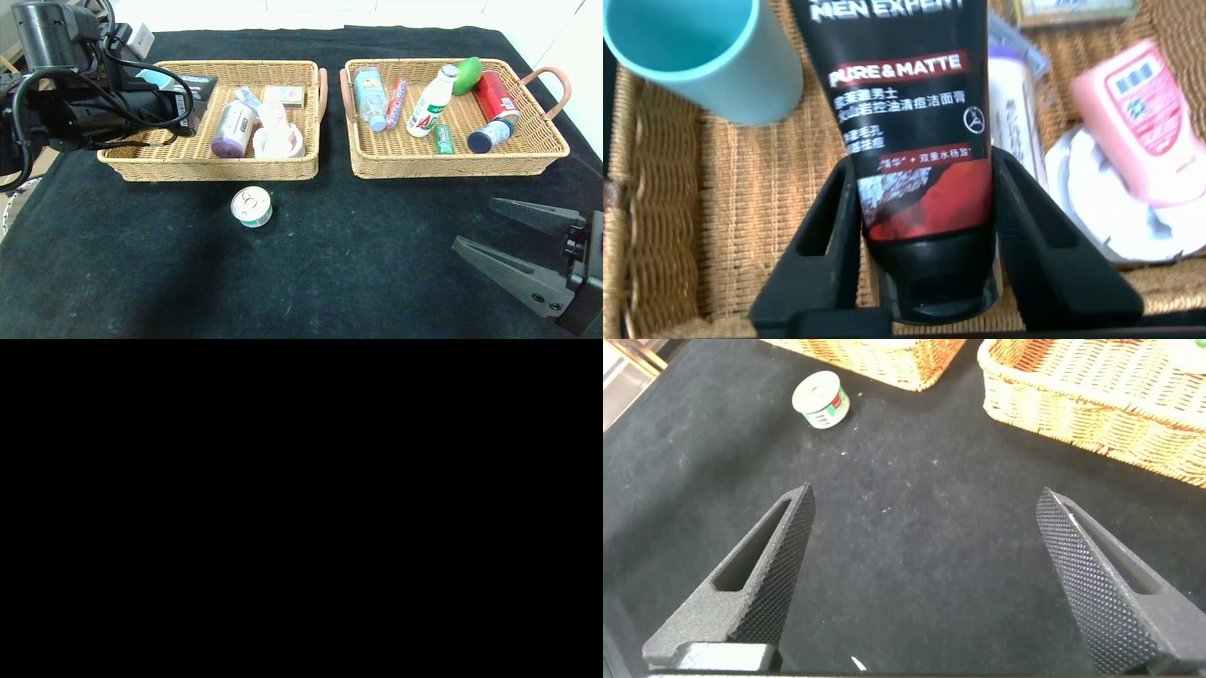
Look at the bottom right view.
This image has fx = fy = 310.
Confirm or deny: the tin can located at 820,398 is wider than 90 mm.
no

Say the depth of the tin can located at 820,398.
I'd say 378 mm.

